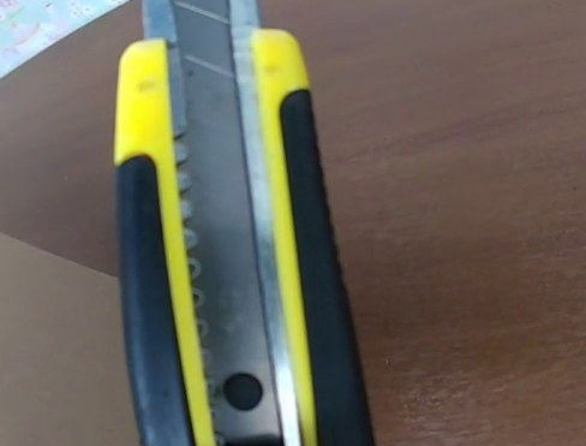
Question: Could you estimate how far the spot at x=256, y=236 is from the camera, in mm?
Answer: 68

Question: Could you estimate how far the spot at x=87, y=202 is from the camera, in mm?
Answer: 389

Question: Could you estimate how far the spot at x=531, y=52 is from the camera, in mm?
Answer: 271

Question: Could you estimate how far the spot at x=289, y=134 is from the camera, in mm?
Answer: 70

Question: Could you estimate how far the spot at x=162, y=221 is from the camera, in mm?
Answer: 65

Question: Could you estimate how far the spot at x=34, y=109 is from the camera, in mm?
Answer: 496

